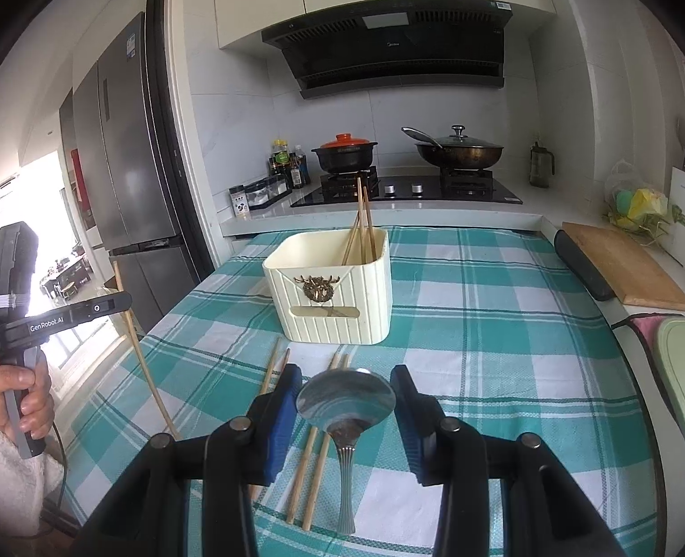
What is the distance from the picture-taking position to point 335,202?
0.864m

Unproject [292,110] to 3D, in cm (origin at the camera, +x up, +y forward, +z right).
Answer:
(83.2, 117.2, -24.7)

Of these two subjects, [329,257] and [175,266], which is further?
[175,266]

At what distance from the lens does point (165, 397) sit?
1.064 feet

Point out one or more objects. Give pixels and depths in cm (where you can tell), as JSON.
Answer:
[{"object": "fridge", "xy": [124, 166], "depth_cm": 83.5}, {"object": "stove", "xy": [408, 191], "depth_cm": 86.5}, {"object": "cutting board", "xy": [624, 265]}, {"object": "holder", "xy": [336, 319], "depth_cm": 36.2}, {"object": "pan", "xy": [457, 150], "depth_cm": 73.8}, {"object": "metal spoon", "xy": [345, 402], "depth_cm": 10.8}]

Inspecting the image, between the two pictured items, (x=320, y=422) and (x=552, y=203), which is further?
(x=552, y=203)

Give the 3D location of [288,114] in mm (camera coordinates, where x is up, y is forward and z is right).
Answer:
(819, 1187, -269)

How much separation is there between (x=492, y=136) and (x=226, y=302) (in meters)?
1.214

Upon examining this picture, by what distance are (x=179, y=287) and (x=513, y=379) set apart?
1232 mm

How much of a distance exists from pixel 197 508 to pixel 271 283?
293mm

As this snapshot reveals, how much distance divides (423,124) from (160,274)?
1.366 m

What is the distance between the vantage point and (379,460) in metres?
0.226

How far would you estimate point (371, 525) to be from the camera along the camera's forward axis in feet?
0.547

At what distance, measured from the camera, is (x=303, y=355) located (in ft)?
1.233

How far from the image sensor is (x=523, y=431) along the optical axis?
21.1cm

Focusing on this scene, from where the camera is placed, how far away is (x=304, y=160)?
1247 mm

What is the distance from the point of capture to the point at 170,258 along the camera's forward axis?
99.9 cm

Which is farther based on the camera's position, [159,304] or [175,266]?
[159,304]
